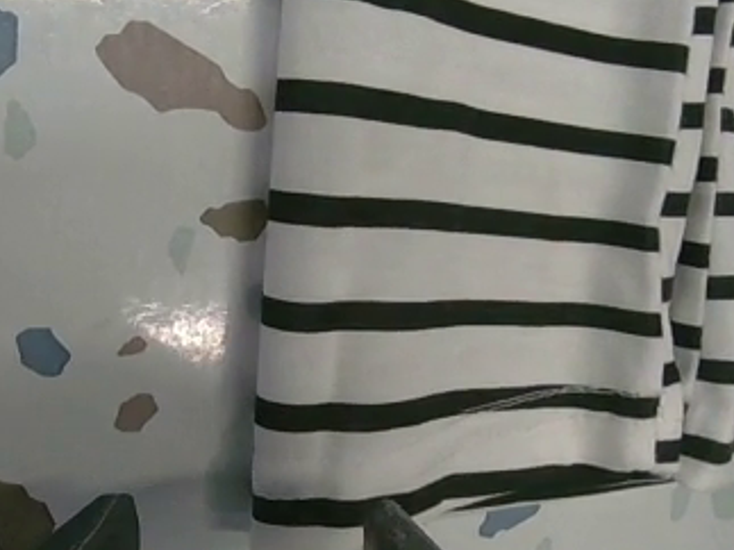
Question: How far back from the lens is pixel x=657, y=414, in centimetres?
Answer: 19.8

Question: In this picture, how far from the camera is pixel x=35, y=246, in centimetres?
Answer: 14.3

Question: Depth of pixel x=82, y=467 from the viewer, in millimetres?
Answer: 153

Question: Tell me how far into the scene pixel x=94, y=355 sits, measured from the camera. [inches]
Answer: 5.9

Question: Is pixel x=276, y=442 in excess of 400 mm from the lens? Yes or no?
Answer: no

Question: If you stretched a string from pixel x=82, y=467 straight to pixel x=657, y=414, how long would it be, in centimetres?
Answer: 12.3

